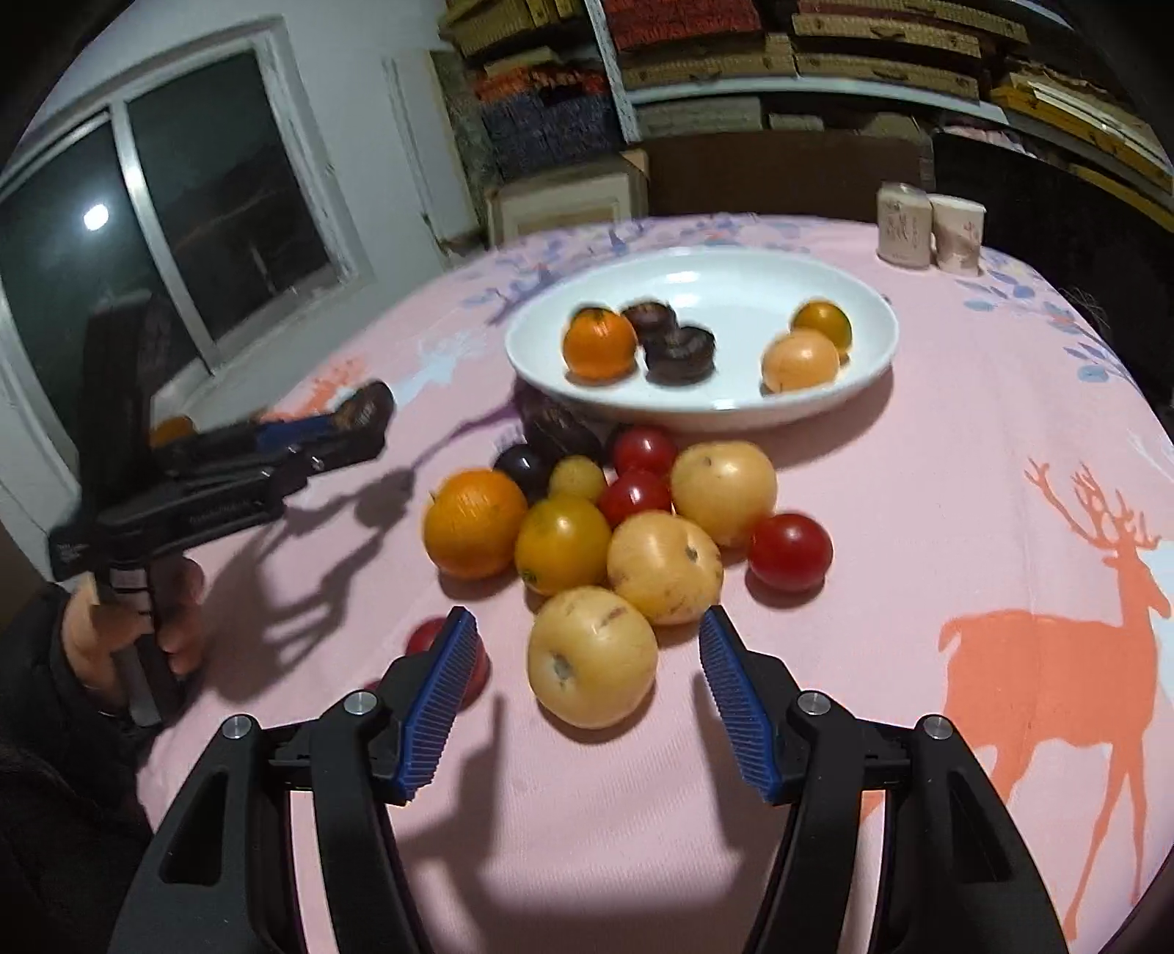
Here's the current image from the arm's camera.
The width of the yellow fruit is 3.8 centimeters.
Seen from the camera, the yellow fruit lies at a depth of 11.5 centimeters.
